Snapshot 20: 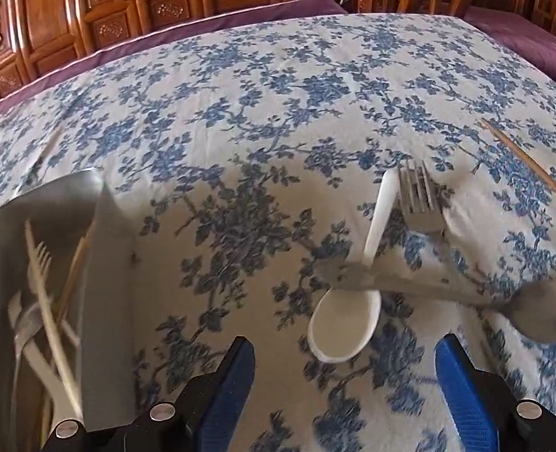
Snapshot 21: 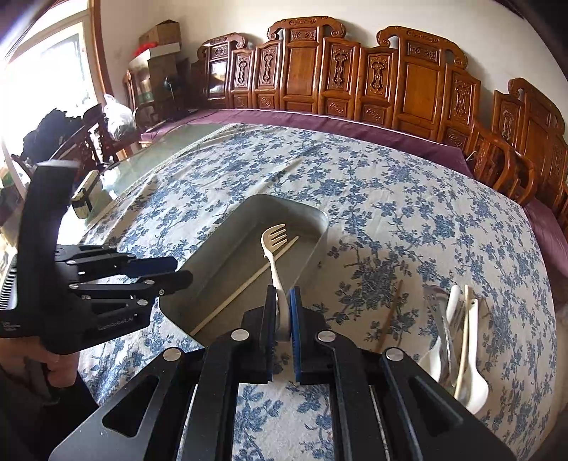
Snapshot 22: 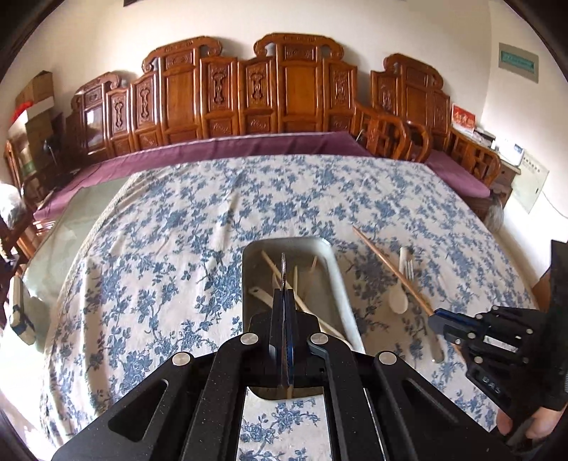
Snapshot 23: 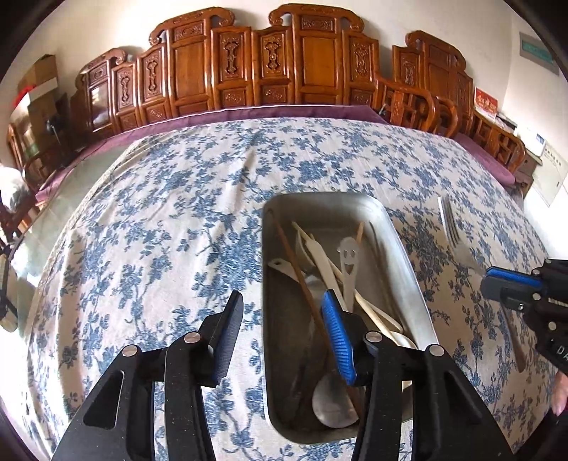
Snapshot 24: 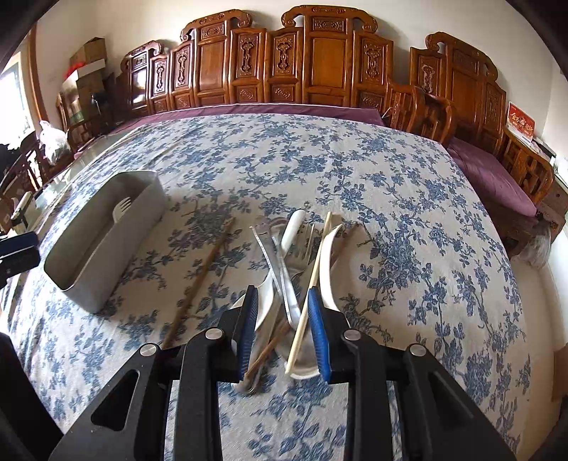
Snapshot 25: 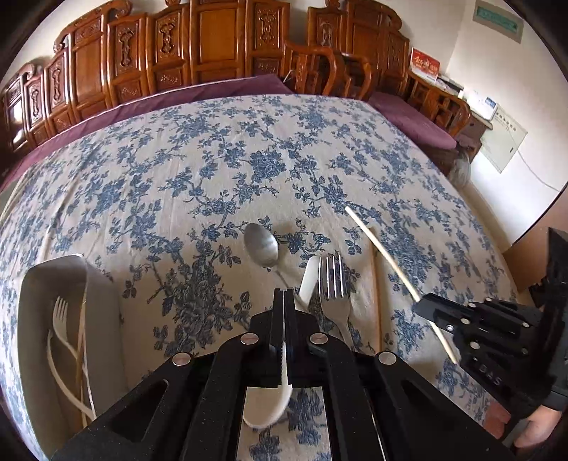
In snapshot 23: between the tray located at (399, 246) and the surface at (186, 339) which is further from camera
I'd go with the tray located at (399, 246).

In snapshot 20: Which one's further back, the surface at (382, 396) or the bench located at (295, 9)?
The bench located at (295, 9), it's more distant.

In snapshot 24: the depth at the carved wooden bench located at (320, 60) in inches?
Estimated at 34.0 inches.

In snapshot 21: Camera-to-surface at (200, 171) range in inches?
Looks like 19.2 inches.

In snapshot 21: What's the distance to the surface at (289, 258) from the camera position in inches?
11.5 inches from the camera.

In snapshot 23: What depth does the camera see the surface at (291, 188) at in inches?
Close to 12.1 inches.

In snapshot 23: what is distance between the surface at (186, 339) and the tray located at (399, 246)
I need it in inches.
approx 6.8 inches

